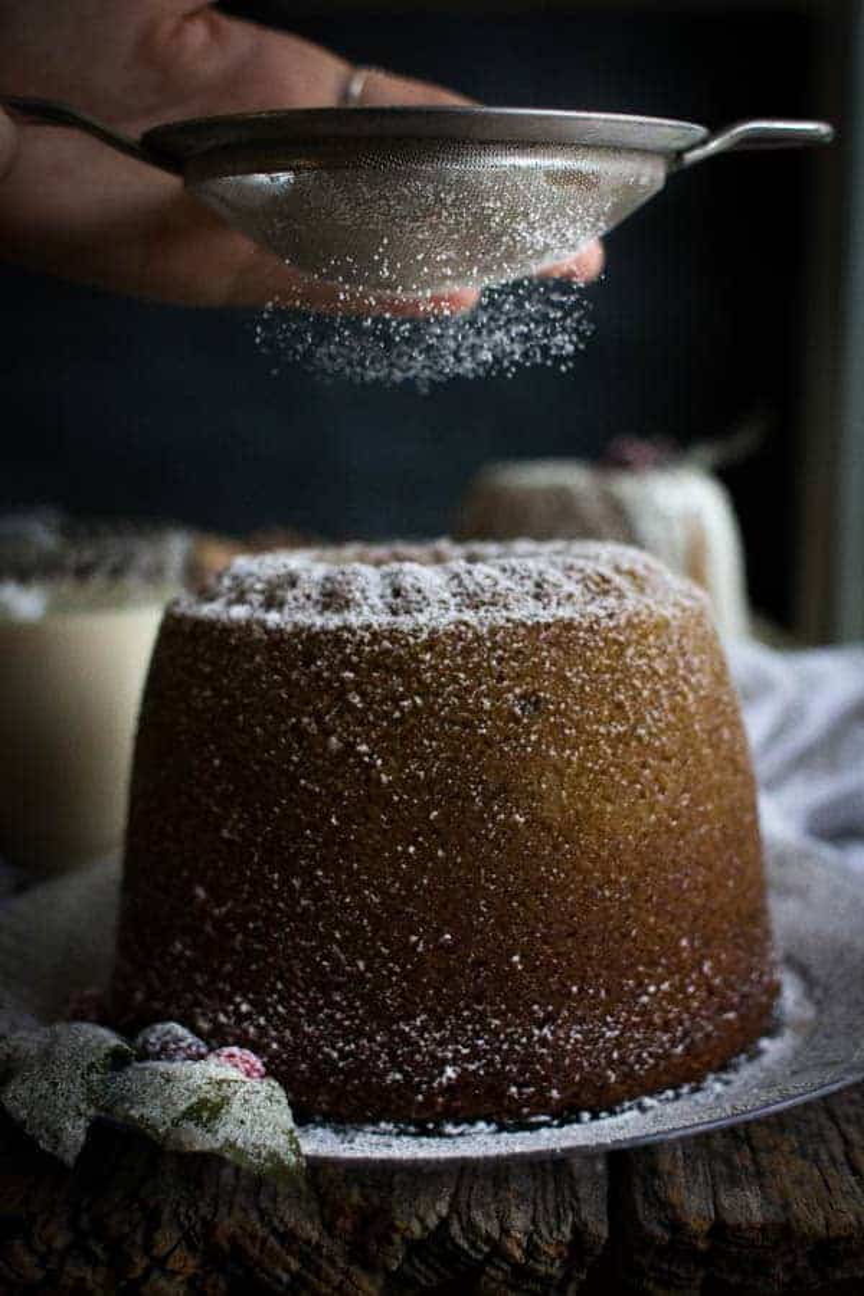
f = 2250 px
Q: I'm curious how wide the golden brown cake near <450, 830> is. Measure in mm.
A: 155mm
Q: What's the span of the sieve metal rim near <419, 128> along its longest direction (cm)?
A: 12.6cm
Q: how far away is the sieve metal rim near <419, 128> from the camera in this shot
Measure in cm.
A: 50.5cm
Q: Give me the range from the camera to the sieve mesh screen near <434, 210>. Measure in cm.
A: 52.8cm
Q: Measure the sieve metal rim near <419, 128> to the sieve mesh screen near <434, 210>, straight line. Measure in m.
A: 0.027m
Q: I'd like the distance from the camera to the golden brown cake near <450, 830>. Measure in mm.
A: 543mm
